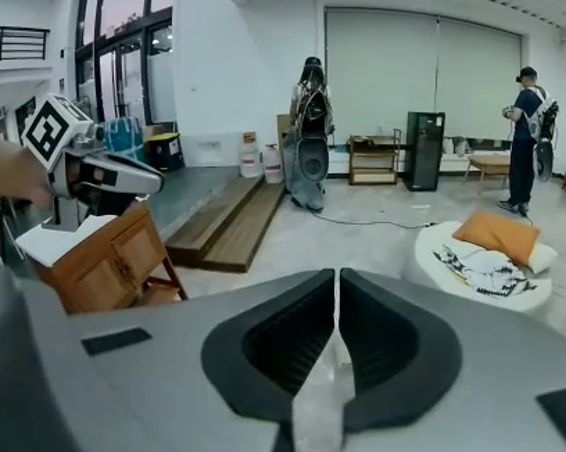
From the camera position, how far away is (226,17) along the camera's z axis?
222.9 cm

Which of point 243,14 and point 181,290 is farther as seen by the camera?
point 243,14

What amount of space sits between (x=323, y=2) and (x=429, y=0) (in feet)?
5.118

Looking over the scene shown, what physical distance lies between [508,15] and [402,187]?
11.416 ft

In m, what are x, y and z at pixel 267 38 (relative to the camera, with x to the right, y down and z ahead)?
(-0.392, -2.587, 2.290)

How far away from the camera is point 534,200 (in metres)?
1.584

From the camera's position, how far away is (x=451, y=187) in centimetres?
234.0

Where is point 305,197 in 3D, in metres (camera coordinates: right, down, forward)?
(0.260, -0.326, 2.447)

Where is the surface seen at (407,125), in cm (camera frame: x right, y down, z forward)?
(165.9, -133.3, 228.4)

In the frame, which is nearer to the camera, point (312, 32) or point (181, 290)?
point (181, 290)

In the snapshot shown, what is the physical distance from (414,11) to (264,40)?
229.3 cm

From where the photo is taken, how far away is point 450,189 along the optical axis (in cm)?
230.4

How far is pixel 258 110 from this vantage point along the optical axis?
9.320 feet

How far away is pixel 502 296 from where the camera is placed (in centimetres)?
71.0

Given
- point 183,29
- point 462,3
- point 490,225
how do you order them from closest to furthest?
point 490,225 → point 462,3 → point 183,29

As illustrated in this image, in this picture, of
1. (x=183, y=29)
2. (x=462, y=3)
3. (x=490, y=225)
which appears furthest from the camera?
(x=183, y=29)

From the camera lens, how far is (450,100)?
2.145 meters

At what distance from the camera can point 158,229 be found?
1.791 m

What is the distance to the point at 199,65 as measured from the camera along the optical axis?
106.53 inches

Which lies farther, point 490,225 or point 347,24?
point 347,24

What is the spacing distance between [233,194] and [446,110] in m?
3.327

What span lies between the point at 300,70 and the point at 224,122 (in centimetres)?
141.8

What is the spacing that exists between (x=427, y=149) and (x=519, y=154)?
1.098 metres
